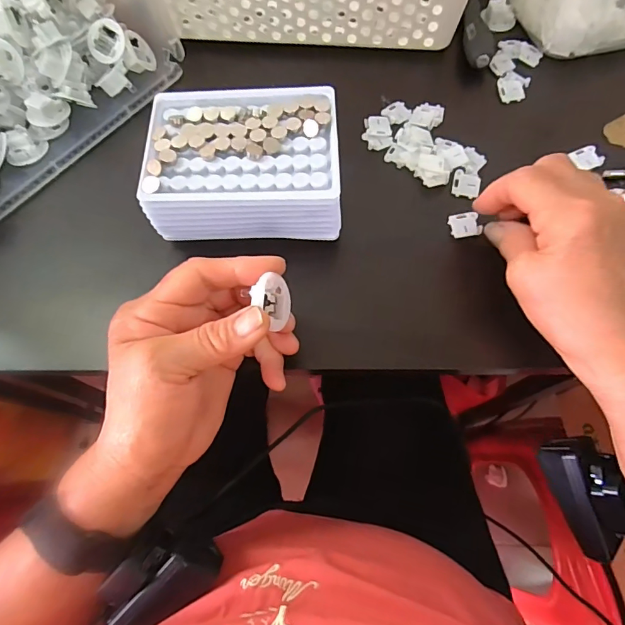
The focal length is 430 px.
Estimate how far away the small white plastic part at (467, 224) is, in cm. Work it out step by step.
Opposite edges: (450, 231), (483, 225)
Actual size ≈ 2.5 cm
Size in the image = √((483 − 450)² + (231 − 225)²) = 34 px
Distance = focal length × actual size ÷ size in the image = 430 × 2.5 ÷ 34 = 31.6 cm
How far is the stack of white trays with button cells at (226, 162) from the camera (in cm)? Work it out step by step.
Opposite edges: (139, 172), (340, 172)
Actual size ≈ 14.7 cm
Size in the image = 340 − 139 = 201 px
Distance = focal length × actual size ÷ size in the image = 430 × 14.7 ÷ 201 = 31.4 cm
